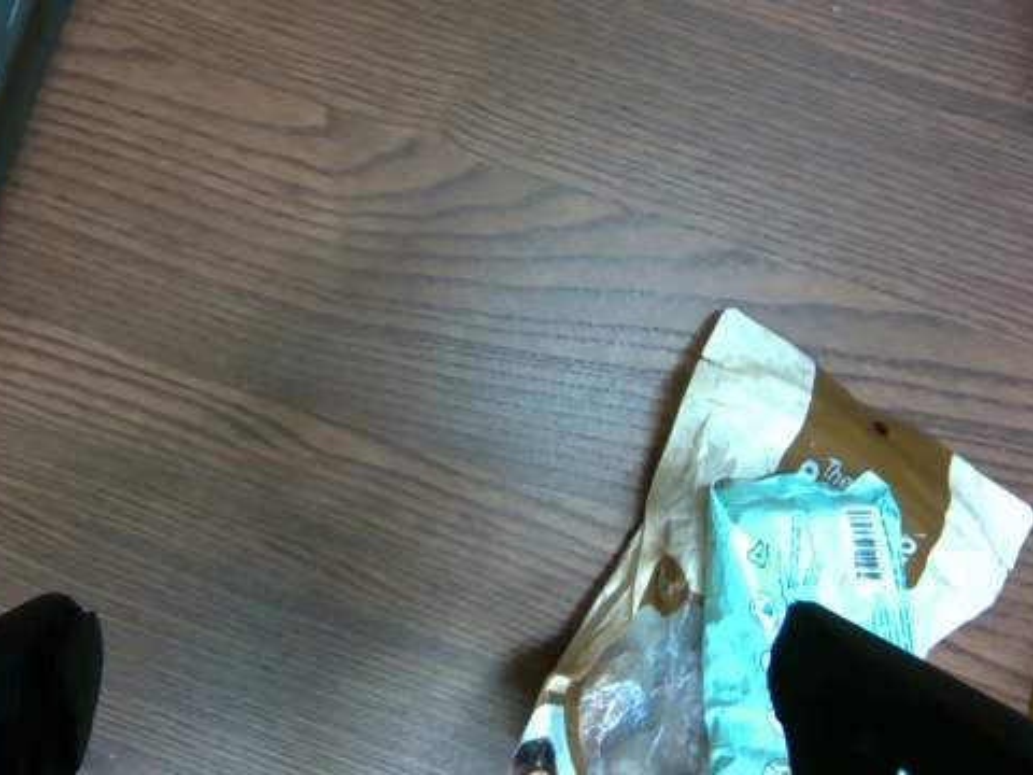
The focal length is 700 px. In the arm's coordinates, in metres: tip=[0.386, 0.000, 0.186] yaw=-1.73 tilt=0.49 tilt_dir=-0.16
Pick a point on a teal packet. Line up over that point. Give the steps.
Teal packet: pixel (803, 545)
Where the gripper would land: (417, 487)
Gap right in the picture ~ 0.133 m
Gap up in the picture ~ -0.013 m
Picture right, in the arm's axes = (cos(yaw), sin(yaw)) = (cos(-1.73), sin(-1.73)) = (-0.159, -0.987)
Picture up, in the arm's axes = (-sin(yaw), cos(yaw)) = (0.987, -0.159)
Move = gap right * picture right + gap up * picture up = 0.133 * (-0.159, -0.987) + (-0.013) * (0.987, -0.159) = (-0.034, -0.129) m
New position = tip + move = (0.386, 0.000) + (-0.034, -0.129) = (0.352, -0.129) m
Length of the move = sqrt((-0.034)**2 + (-0.129)**2) = 0.133 m
Lined up to begin with (within 0.02 m)? 0.133 >= 0.02, so no
